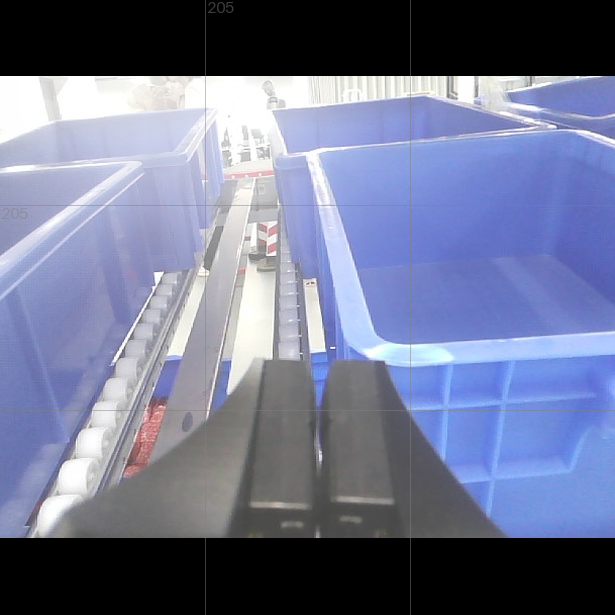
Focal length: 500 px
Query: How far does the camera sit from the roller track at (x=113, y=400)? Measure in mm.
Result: 470mm
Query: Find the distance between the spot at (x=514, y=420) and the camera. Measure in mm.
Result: 241mm
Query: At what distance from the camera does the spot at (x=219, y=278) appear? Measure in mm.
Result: 661mm
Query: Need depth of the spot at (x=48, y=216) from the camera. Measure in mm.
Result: 603mm
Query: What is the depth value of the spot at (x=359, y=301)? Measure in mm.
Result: 261mm
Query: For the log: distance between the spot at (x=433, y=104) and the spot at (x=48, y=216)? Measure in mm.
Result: 702mm
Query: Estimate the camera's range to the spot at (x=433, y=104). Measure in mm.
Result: 937mm
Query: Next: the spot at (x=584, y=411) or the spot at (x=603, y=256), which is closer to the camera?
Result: the spot at (x=584, y=411)
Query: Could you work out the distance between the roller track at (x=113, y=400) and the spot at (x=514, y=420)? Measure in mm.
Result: 362mm
